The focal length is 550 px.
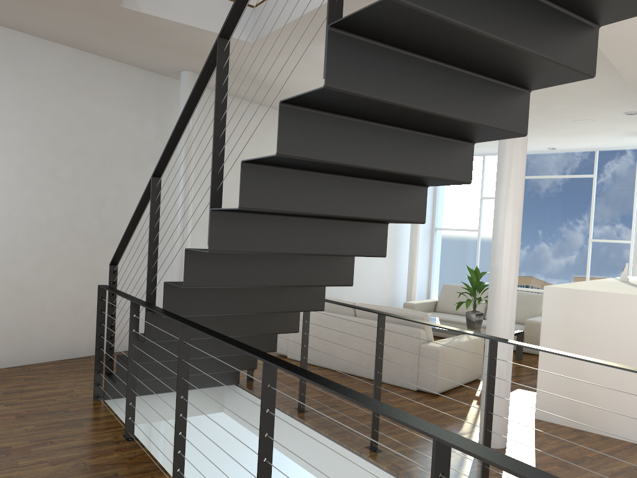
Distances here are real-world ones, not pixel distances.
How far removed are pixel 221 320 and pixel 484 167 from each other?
6.34 metres

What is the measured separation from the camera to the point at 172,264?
15.6ft

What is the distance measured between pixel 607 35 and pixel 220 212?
2.22m

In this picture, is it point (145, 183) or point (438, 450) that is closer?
point (438, 450)

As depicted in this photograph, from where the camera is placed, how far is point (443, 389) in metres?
3.93

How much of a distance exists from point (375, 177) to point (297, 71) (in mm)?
2620

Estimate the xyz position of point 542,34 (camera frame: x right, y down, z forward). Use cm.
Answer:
(67, -66, 166)

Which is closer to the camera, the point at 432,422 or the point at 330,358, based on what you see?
the point at 432,422

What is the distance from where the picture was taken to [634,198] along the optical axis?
7.04 metres

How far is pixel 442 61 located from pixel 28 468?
236 cm

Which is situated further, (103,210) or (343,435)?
(103,210)

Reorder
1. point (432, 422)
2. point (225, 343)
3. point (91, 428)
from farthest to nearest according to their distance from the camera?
point (432, 422), point (91, 428), point (225, 343)

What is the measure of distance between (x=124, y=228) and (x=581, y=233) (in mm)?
5916

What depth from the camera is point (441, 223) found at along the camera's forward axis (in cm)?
877

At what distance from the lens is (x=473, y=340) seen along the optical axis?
14.0 ft

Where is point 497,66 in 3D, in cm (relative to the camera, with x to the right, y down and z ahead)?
(58, -60, 178)

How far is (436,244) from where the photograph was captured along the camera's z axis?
8.82m

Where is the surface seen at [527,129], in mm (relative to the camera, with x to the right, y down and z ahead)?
(772, -457, 2040)

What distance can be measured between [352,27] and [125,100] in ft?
11.7

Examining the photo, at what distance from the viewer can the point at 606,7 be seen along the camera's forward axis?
1.68 meters

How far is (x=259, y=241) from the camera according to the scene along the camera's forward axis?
227cm

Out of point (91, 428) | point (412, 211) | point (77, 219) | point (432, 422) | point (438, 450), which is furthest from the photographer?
point (77, 219)

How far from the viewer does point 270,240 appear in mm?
2298
